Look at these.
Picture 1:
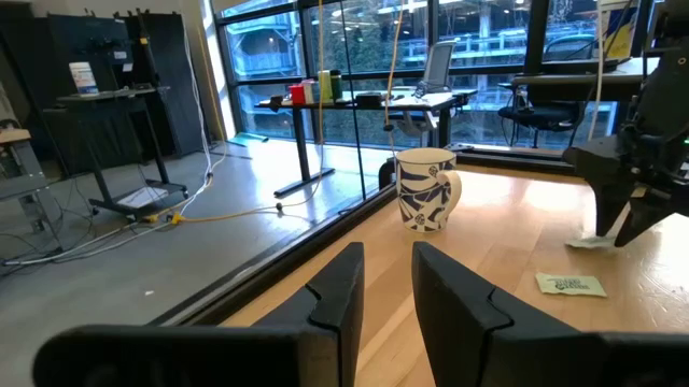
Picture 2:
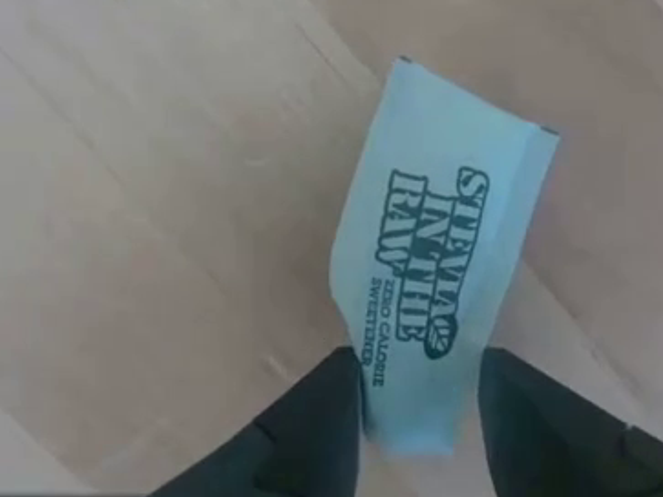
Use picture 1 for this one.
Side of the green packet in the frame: right.
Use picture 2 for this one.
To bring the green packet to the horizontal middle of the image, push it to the left.
